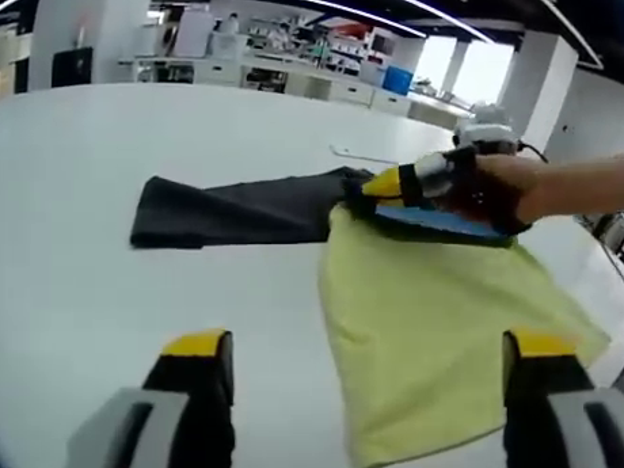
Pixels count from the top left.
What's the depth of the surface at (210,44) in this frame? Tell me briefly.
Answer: Approximately 1.8 metres.
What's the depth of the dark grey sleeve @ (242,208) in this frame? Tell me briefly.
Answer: Approximately 0.3 metres.
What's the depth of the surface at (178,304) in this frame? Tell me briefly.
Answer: Approximately 0.2 metres.
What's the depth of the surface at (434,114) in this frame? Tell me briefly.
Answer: Approximately 2.7 metres.
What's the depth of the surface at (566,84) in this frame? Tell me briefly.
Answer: Approximately 2.6 metres.
